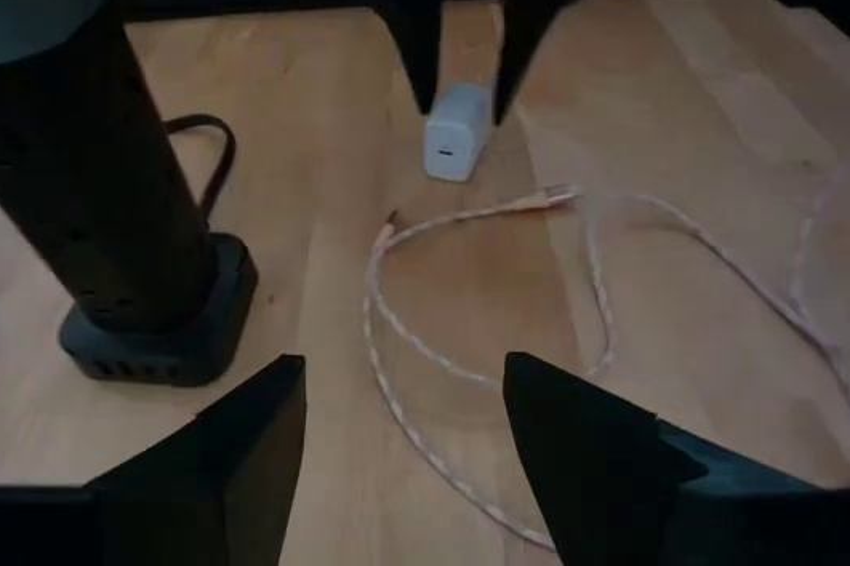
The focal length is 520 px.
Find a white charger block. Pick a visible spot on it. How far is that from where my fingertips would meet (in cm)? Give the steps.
Where the fingertips would meet: pixel (402, 373), depth ≈ 11.0 cm
White charger block: pixel (458, 127), depth ≈ 29.4 cm
Forward = object depth − fingertip depth = 29.4 − 11.0 = 18.4 cm
Right of the fingertips ≈ 4.9 cm
Down from the fingertips ≈ -10.8 cm
Total distance = √(forward² + right² + down²) = √(18.4² + 4.9² + (-10.8)²) = 21.9 cm
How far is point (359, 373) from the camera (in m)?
0.238
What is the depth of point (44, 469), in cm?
21.9
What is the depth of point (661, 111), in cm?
35.3
